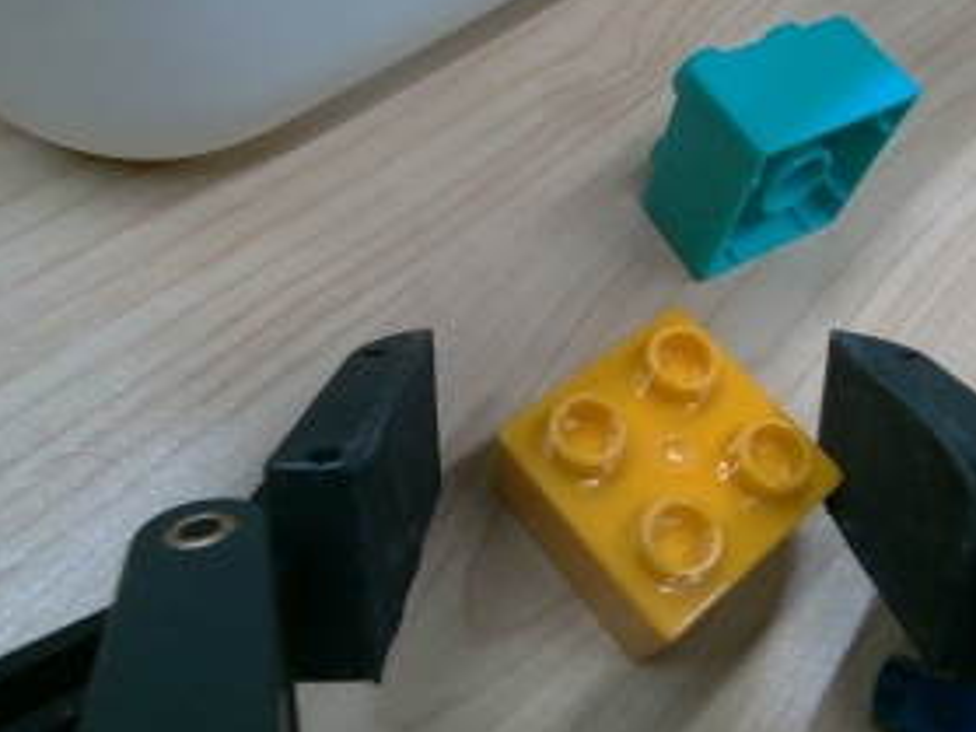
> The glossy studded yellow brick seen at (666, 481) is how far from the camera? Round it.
Close to 9 cm.
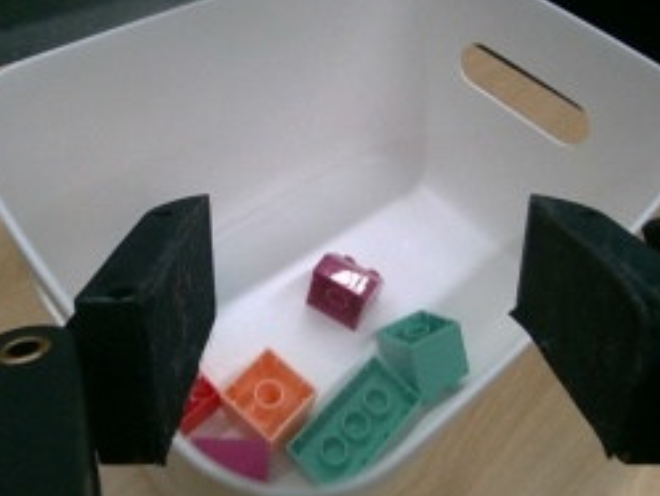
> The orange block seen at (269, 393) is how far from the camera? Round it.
Close to 26 cm.
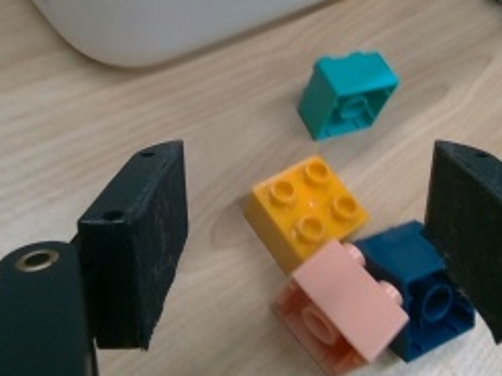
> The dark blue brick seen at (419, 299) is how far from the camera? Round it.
Close to 14 cm.
